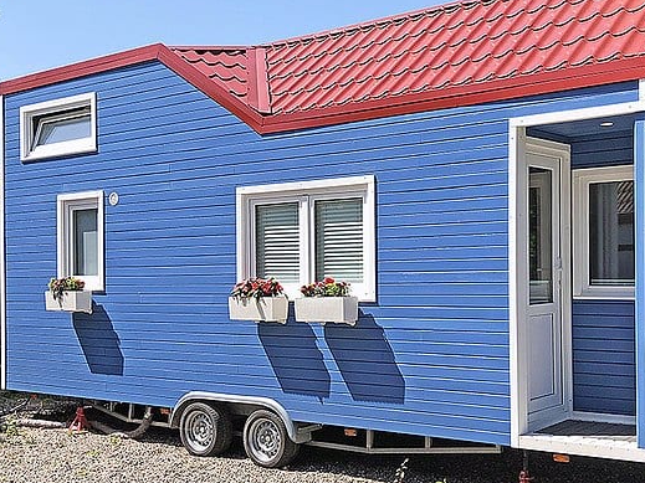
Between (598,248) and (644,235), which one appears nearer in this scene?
(644,235)

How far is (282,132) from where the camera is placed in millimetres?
7881

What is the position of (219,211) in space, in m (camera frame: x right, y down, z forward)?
(-0.89, -0.26, 8.30)

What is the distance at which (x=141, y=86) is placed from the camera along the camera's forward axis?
8972 mm

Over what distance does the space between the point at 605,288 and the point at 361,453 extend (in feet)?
8.69

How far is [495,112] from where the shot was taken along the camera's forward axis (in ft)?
21.6

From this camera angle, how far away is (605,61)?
614cm

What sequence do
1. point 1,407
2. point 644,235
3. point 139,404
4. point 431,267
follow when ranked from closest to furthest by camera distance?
point 644,235
point 431,267
point 139,404
point 1,407

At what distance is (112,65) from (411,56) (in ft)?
10.1

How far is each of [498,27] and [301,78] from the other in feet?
6.24

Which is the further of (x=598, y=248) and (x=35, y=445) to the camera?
(x=35, y=445)

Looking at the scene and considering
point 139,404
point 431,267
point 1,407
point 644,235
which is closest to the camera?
point 644,235

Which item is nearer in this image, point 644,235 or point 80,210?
point 644,235

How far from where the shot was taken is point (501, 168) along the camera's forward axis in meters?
6.53

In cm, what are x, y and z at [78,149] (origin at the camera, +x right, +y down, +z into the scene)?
(-239, -90, 950)

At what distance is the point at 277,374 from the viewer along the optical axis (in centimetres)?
785

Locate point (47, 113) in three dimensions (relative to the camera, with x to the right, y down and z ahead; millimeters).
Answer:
(-2831, -1324, 10010)

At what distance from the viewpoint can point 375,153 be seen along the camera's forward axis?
7282mm

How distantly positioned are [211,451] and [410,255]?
2.61 m

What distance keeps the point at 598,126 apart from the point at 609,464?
2.92m

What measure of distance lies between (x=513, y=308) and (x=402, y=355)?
3.40ft

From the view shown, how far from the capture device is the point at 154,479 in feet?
25.0

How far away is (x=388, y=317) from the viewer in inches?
283
